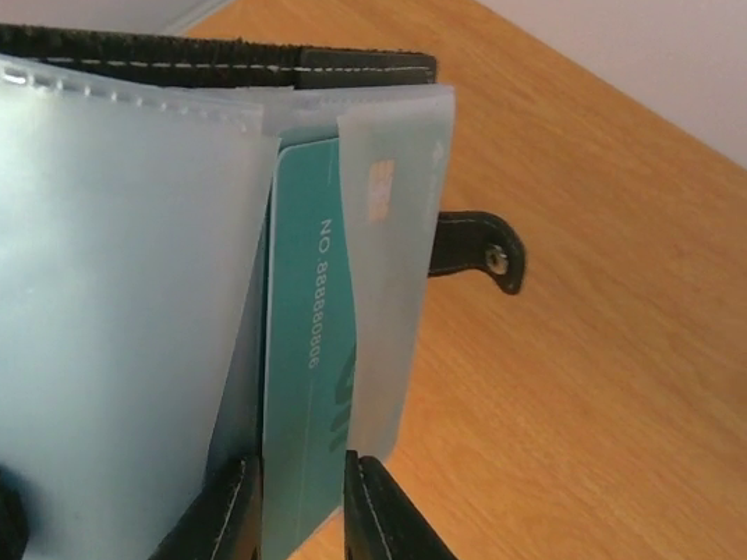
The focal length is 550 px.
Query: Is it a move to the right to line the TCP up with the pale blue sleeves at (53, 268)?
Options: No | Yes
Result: No
